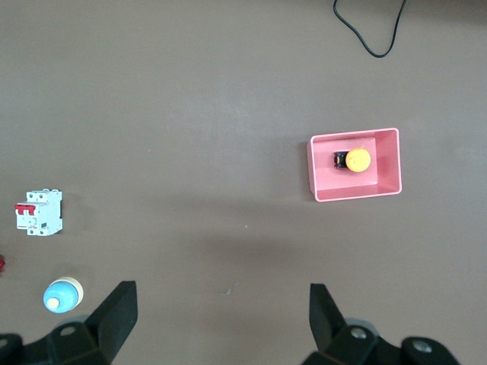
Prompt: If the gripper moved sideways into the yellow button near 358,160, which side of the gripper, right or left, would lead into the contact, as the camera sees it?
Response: right

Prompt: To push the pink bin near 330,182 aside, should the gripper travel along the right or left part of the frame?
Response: right

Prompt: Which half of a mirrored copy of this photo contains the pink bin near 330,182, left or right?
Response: left

